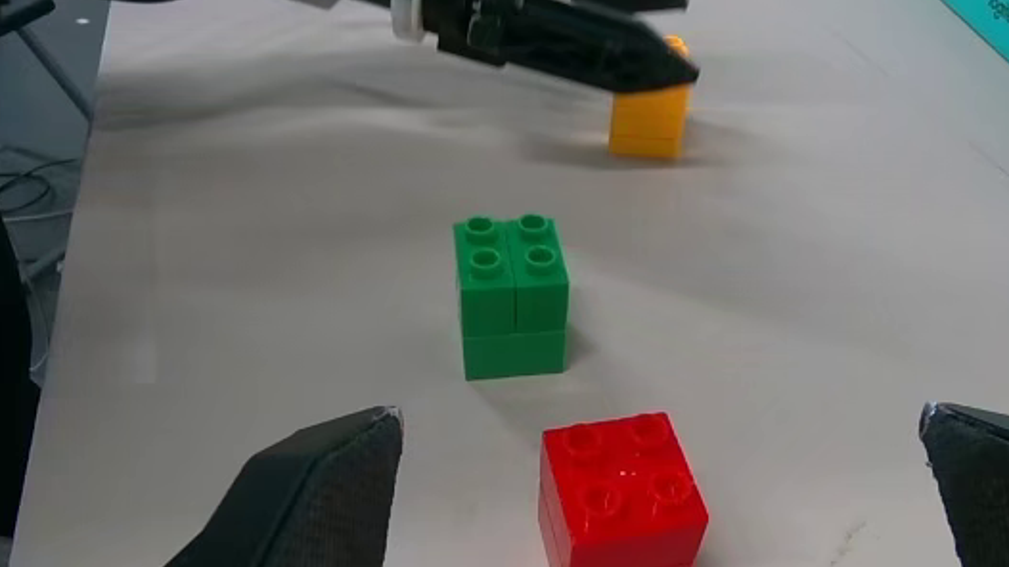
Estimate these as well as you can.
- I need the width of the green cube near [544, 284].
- 15 millimetres.
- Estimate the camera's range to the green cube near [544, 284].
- 209 millimetres.
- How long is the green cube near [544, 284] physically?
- 35 millimetres.
